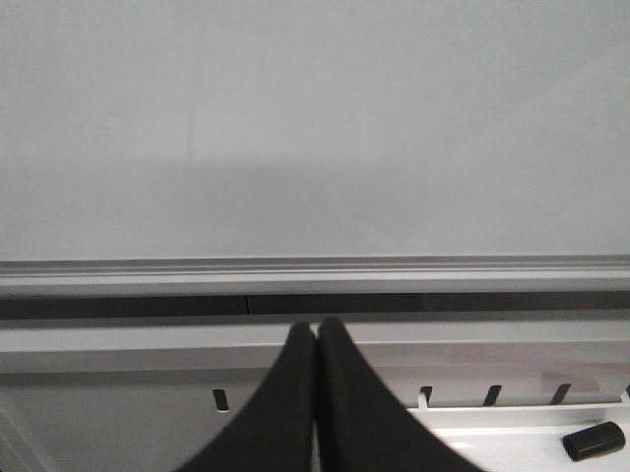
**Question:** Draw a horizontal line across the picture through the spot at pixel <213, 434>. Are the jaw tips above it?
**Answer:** yes

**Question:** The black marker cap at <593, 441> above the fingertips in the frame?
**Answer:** no

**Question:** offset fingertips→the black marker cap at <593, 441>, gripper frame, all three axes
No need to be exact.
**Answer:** right by 157 mm; down by 141 mm; forward by 115 mm

